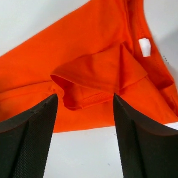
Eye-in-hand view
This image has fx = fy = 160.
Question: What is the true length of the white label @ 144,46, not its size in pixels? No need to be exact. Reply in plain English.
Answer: At its longest, the white label @ 144,46 measures roughly 3 cm.

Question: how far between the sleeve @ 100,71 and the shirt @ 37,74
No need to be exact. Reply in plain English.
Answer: The distance separating the sleeve @ 100,71 and the shirt @ 37,74 is roughly 16 cm.

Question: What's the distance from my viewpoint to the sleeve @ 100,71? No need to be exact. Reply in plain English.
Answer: From where the picture was taken, the sleeve @ 100,71 is about 26 cm away.

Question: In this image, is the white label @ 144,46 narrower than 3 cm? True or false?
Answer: True

